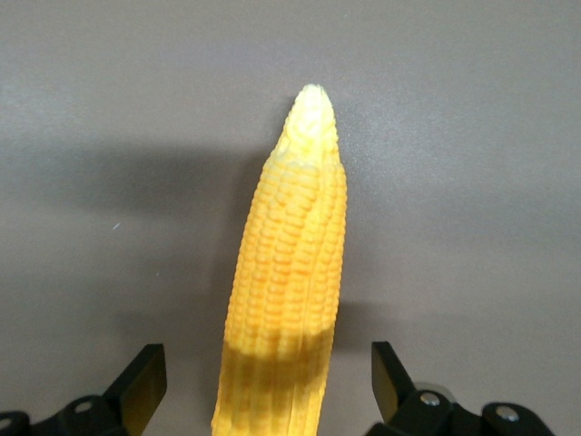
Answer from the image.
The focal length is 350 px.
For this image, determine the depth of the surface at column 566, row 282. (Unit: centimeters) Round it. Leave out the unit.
18
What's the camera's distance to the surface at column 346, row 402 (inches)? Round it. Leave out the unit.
7
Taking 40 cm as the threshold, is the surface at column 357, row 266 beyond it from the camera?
No.
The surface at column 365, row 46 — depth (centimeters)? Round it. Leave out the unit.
16
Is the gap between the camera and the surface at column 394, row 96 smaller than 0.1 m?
No.
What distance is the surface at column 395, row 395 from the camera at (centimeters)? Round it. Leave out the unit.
11
